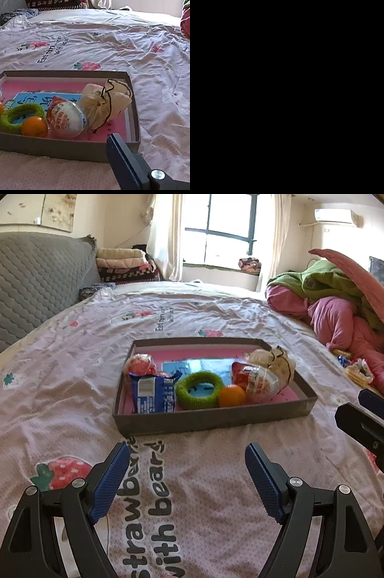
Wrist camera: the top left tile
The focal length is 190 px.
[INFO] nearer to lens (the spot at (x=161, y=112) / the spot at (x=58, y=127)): the spot at (x=58, y=127)
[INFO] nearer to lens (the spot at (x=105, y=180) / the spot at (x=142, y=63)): the spot at (x=105, y=180)
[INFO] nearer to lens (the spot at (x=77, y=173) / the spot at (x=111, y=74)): the spot at (x=77, y=173)
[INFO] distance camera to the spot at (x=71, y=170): 23.1 cm
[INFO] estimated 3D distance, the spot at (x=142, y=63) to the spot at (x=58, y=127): 38.1 cm
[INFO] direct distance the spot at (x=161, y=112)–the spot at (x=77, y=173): 19.8 cm
